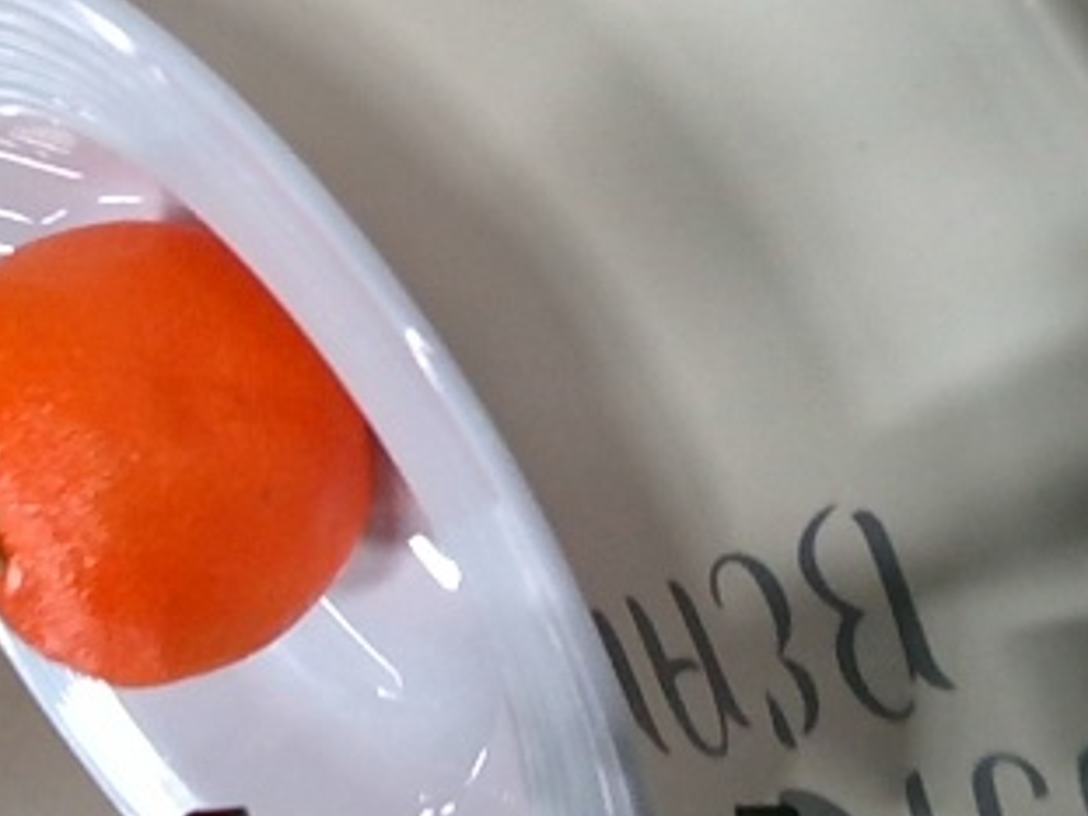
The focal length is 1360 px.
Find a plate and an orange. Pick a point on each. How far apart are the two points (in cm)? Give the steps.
Plate: at (421, 747), depth: about 26.7 cm
Orange: at (141, 453), depth: about 19.1 cm
Difference across the image: about 7.0 cm
Depth difference = 26.7 - 19.1 = 7.6 cm
Straight-line distance = sqrt(difference across the image^2 + depth difference^2) = sqrt(7.0^2 + 7.6^2) = 10.3 cm
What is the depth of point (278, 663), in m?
0.294
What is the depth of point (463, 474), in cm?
15.9
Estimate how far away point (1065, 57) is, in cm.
12.1
